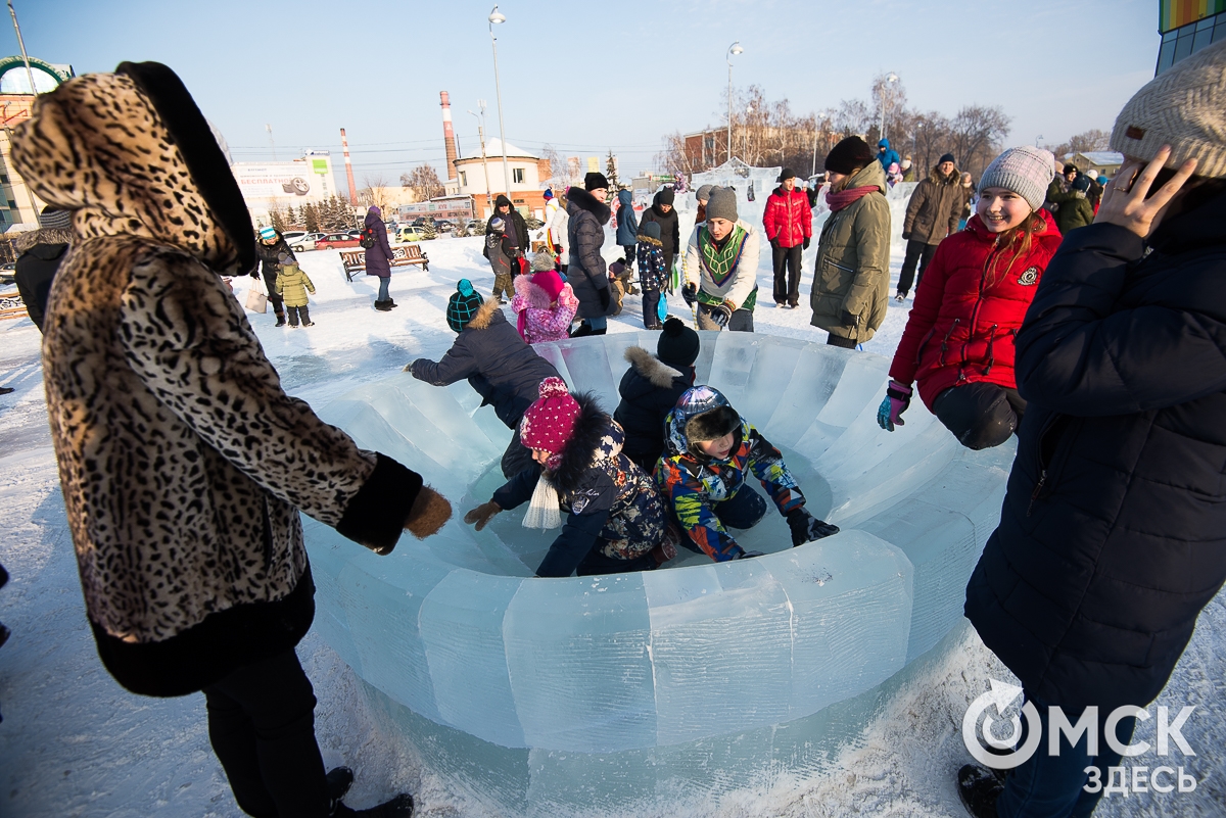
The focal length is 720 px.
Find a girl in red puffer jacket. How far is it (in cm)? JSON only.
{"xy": [977, 307], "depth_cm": 234.9}
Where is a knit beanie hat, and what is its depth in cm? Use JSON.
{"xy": [1022, 173], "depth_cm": 221.4}
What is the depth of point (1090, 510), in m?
1.40
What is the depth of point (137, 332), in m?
1.26
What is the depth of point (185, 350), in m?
1.28
